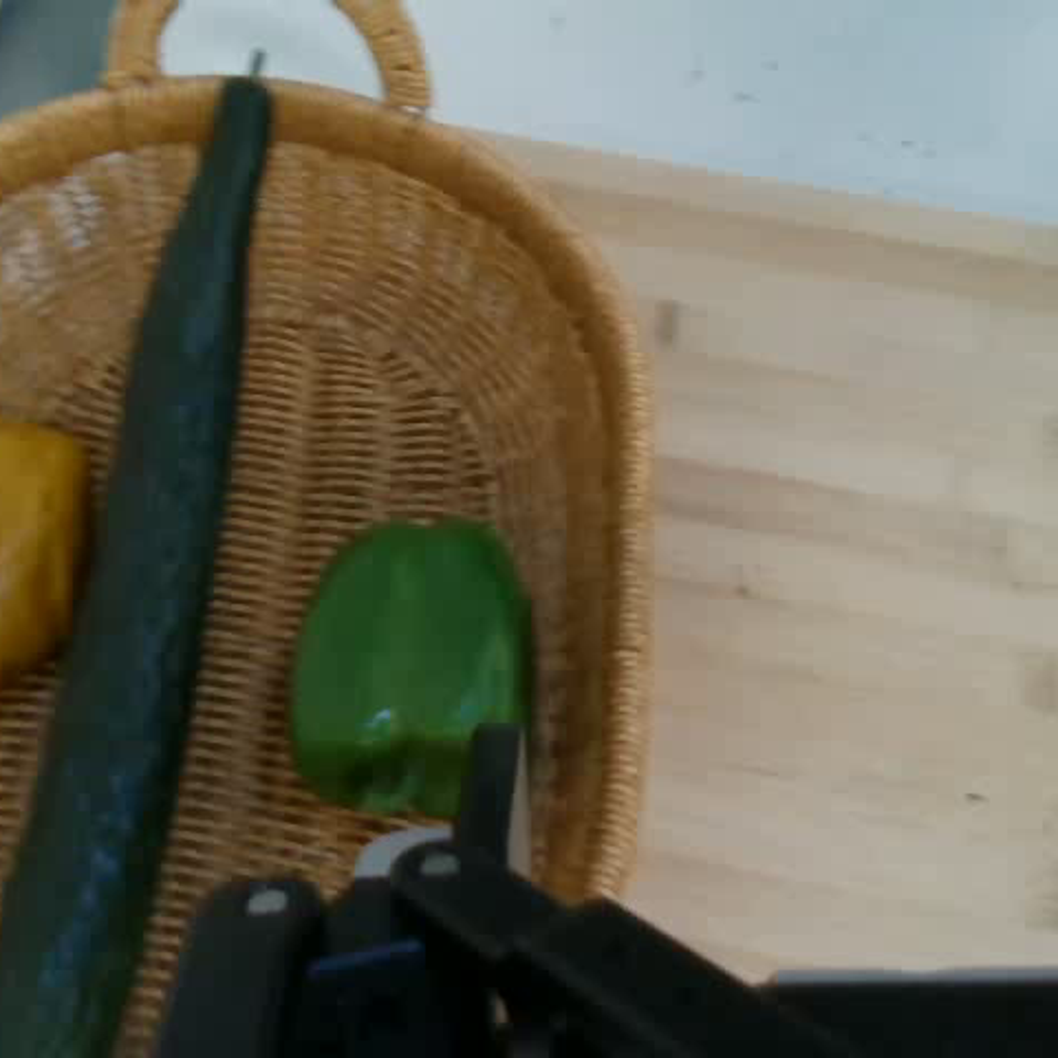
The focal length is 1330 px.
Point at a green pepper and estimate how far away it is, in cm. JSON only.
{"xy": [406, 662], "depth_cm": 35.9}
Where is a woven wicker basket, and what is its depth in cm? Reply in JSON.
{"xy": [589, 439], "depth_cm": 43.7}
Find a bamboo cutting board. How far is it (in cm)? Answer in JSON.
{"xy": [920, 574], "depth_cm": 47.9}
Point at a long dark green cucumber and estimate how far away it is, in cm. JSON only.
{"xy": [137, 596], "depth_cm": 37.7}
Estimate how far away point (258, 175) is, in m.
0.45
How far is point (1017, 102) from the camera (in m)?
0.56
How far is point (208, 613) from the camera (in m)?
0.40
